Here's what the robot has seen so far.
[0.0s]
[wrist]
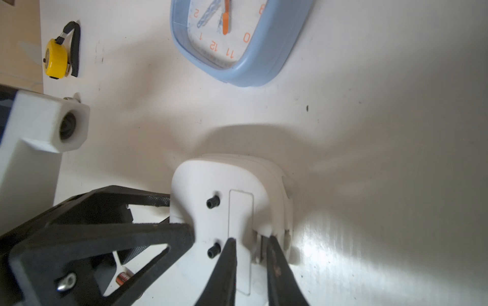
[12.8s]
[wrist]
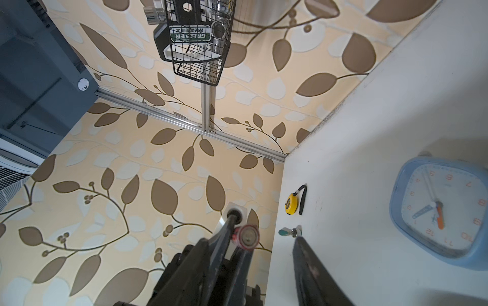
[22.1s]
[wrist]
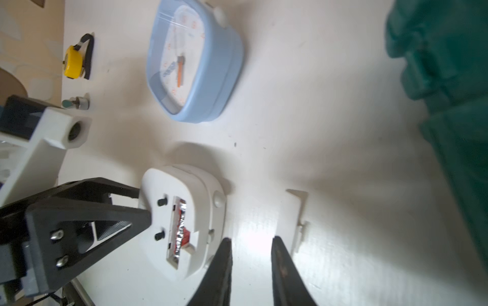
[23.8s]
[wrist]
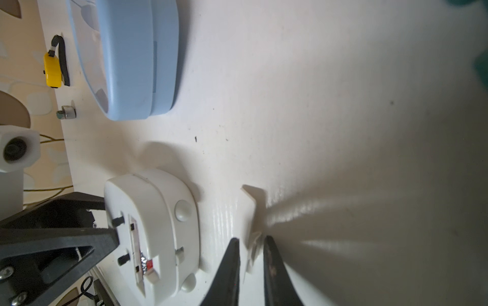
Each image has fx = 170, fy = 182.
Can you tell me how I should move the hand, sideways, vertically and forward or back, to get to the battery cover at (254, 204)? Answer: 0.1 in to the right; 0.8 in up; 0.4 in forward
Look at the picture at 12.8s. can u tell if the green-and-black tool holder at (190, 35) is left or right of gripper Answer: Left
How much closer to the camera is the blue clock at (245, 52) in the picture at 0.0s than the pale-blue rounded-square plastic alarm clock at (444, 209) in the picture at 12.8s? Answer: 2.9 in
